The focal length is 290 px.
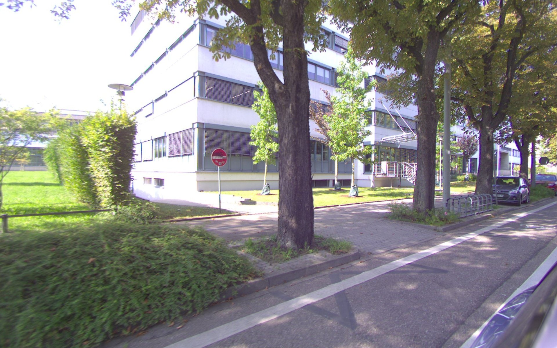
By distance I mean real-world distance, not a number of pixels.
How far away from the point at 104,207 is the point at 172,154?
41.6ft

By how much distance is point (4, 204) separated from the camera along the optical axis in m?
9.77

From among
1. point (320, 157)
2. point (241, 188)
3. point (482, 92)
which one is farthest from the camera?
point (320, 157)

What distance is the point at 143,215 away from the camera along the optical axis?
786cm

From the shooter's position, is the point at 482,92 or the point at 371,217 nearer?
the point at 371,217

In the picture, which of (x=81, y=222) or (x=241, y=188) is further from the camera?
(x=241, y=188)

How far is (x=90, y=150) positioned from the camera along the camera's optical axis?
8.26 metres

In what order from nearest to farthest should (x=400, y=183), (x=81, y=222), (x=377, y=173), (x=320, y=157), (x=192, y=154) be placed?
(x=81, y=222) → (x=192, y=154) → (x=320, y=157) → (x=377, y=173) → (x=400, y=183)

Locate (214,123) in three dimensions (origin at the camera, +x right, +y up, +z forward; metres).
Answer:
(-3.71, 2.79, 17.78)

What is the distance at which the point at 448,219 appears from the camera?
29.3 ft

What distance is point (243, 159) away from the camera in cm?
1933

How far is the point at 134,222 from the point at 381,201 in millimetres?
11333

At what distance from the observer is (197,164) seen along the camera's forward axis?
56.8 feet

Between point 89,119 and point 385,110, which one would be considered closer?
point 89,119

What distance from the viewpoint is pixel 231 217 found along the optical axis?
29.5 ft

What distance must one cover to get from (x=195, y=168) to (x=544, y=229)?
15567 millimetres

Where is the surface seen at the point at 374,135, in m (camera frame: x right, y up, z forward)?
(9.02, 3.02, 26.02)

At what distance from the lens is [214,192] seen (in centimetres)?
1680

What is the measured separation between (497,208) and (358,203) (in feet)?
18.6

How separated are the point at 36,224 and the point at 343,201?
1095 cm

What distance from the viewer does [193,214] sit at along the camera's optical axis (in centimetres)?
891

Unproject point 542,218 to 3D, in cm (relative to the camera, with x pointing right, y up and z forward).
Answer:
(904, -156, 974)

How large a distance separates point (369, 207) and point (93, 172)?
1009 centimetres
